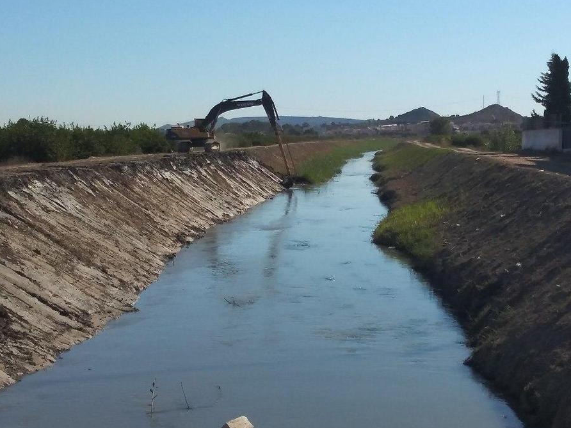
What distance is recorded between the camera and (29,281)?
16.1 metres

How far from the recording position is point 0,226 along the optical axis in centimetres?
1838

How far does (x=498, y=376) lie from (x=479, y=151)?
2006 inches

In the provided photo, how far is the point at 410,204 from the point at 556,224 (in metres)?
18.5

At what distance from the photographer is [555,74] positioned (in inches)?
2390

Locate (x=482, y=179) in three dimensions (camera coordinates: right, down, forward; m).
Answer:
(7.51, -1.32, 33.90)

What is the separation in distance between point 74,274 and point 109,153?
3421 cm

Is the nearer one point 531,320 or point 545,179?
point 531,320

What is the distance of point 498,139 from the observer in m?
65.1

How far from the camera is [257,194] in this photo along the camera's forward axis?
1915 inches

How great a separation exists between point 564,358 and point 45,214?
14093 mm

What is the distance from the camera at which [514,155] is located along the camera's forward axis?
156 feet

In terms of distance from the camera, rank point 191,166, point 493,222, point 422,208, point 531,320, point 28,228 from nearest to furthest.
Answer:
point 531,320 < point 28,228 < point 493,222 < point 422,208 < point 191,166

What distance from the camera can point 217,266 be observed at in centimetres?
2409

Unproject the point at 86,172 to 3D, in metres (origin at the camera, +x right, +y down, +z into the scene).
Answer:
(-6.39, -1.34, 28.90)

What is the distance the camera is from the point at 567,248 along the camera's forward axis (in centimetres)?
1647

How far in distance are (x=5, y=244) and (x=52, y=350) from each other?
3955 mm

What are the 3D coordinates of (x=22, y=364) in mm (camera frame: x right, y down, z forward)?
(-3863, 2212, 13245)

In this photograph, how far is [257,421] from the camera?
1152 cm

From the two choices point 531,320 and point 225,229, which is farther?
point 225,229

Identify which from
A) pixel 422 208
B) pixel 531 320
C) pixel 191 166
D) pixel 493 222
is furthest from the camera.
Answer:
pixel 191 166

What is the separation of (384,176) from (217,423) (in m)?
48.5

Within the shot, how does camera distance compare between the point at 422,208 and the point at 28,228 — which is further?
the point at 422,208
